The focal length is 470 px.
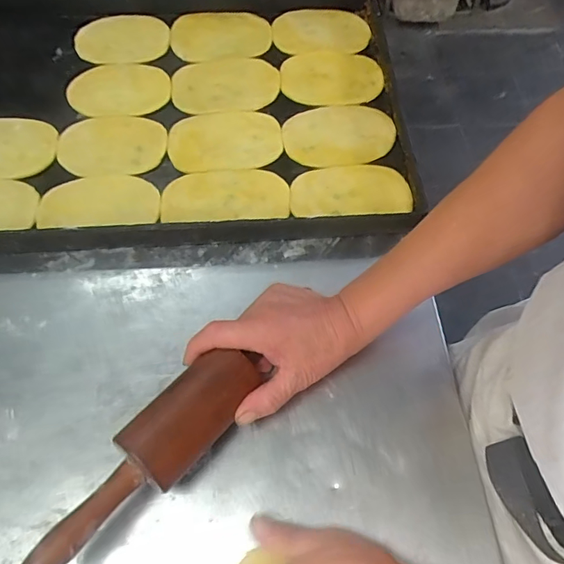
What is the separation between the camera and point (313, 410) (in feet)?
1.42

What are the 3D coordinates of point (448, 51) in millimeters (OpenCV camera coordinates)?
(702, -971, 1957)

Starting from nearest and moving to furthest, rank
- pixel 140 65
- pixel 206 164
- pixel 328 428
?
pixel 328 428
pixel 206 164
pixel 140 65

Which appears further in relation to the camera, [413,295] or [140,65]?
[140,65]

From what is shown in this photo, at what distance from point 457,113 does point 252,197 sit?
1511 mm

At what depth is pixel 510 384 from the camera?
0.33m

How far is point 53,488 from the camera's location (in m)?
0.40

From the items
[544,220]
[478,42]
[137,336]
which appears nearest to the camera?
[544,220]

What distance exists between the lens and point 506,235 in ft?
1.24

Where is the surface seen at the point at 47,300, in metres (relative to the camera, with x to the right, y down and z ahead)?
(-0.240, 0.019, 0.484)

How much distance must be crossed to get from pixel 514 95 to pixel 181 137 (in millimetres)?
1739

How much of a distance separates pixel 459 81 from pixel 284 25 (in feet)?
4.75

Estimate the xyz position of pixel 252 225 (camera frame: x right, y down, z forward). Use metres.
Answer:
(-0.031, -0.059, 0.493)

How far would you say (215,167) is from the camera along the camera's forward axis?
22.45 inches

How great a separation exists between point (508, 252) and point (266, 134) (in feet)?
1.11

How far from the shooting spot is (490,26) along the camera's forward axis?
2036 mm

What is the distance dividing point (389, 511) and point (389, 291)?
0.620 ft

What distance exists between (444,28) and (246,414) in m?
2.13

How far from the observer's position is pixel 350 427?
1.404ft

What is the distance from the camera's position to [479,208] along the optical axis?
0.38 m

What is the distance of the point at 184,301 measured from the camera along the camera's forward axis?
1.611 ft

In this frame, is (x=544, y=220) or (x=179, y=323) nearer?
(x=544, y=220)

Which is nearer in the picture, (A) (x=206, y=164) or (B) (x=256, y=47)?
(A) (x=206, y=164)
